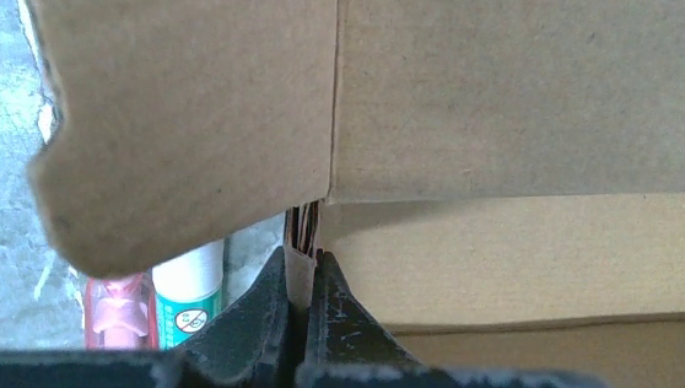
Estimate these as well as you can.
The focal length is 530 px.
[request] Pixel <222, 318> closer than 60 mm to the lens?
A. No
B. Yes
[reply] A
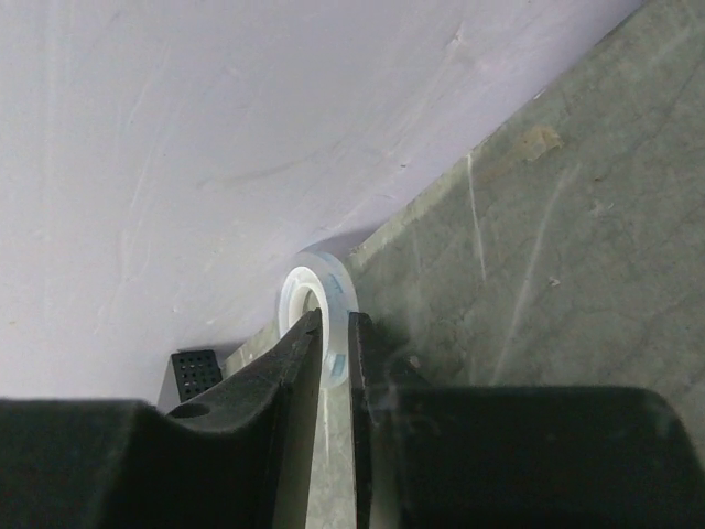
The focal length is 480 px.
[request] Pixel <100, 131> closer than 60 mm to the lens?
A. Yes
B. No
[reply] B
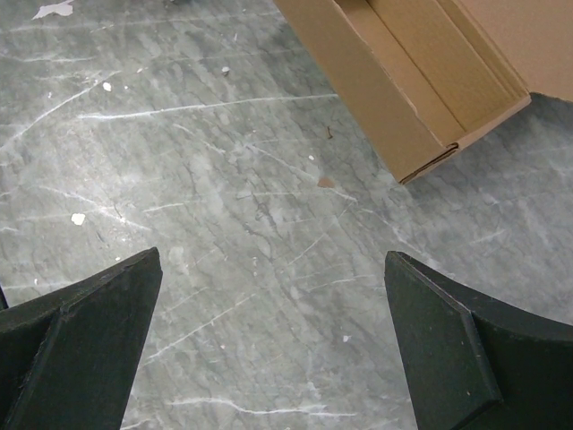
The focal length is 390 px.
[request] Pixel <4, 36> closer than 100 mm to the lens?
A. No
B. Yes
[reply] A
